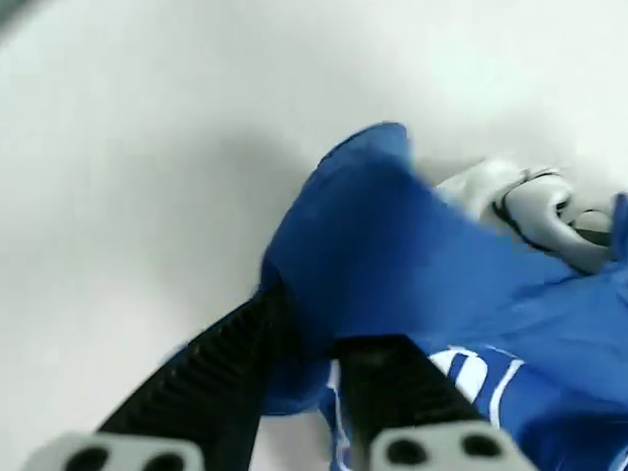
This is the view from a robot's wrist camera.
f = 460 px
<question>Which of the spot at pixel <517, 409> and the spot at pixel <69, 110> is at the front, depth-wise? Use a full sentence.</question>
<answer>Between the spot at pixel <517, 409> and the spot at pixel <69, 110>, the lens is nearest to the spot at pixel <517, 409>.</answer>
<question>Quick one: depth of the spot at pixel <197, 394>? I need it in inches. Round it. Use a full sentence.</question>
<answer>The distance between the lens and the spot at pixel <197, 394> is 4in.</answer>
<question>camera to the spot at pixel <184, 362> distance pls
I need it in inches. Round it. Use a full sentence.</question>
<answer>The estimated depth of the spot at pixel <184, 362> from the camera is 4in.</answer>
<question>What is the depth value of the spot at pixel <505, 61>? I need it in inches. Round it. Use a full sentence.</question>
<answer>The camera's distance to the spot at pixel <505, 61> comes out to 10in.</answer>
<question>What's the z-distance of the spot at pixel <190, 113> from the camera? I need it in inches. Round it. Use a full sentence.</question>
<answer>The distance between the lens and the spot at pixel <190, 113> is 10in.</answer>
